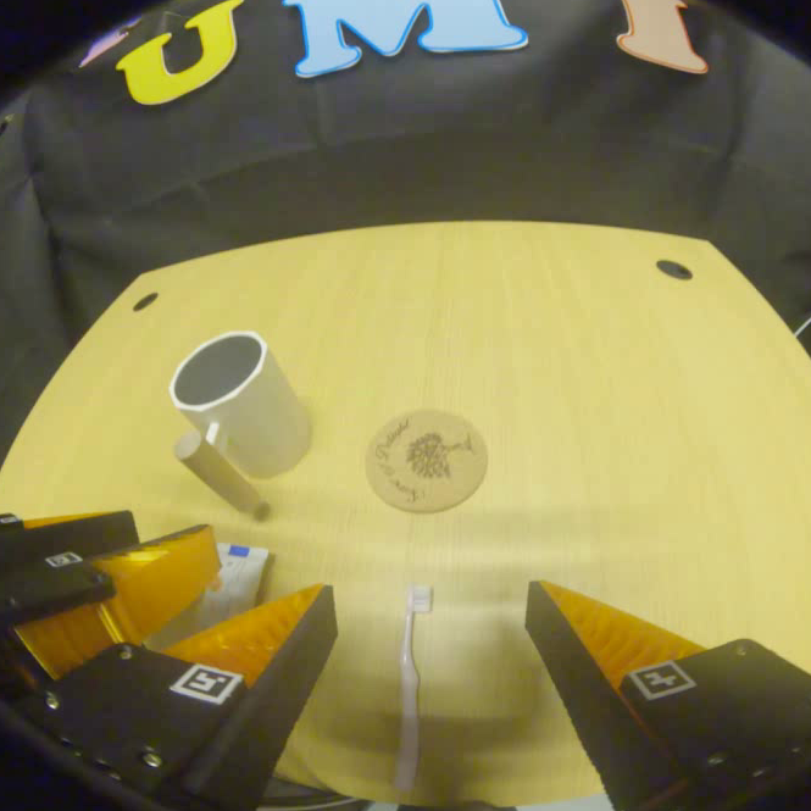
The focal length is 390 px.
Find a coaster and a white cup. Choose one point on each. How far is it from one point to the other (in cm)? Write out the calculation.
Coaster: pixel (426, 460), depth ≈ 29.9 cm
White cup: pixel (264, 407), depth ≈ 24.9 cm
Offset in the image plane ≈ 11.8 cm
Depth offset = 29.9 − 24.9 = 5.0 cm
Total distance = √(offset in the image plane² + depth offset²) = √(11.8² + 5.0²) = 12.8 cm
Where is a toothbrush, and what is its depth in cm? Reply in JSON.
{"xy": [420, 596], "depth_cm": 23.4}
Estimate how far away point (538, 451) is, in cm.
29.9
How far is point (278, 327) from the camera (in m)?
0.43
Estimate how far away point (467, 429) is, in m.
0.32
